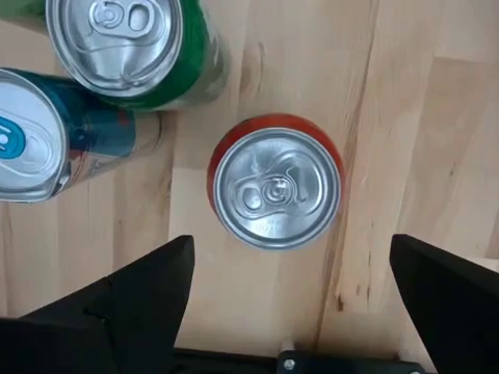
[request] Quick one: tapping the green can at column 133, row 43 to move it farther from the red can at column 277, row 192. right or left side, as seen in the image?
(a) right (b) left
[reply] (a)
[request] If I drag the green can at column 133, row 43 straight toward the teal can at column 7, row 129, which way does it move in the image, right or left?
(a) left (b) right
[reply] (a)
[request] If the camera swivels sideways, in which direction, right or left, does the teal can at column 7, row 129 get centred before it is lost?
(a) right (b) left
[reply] (b)
